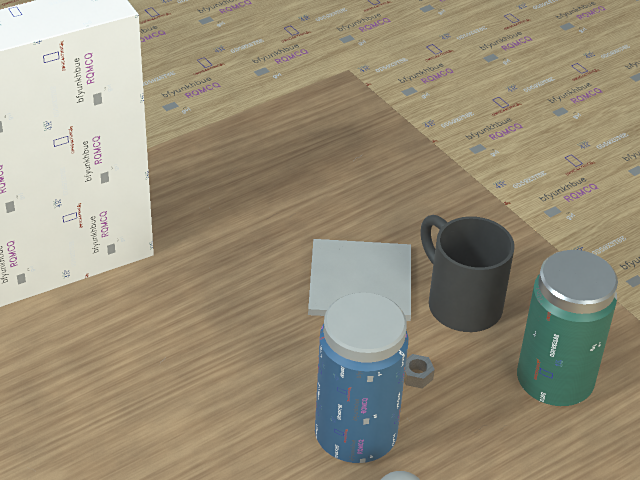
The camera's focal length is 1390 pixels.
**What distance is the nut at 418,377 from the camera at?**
4.0 feet

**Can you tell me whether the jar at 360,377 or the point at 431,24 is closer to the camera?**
the jar at 360,377

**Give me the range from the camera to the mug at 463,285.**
4.0 feet

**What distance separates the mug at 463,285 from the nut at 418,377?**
0.3 feet

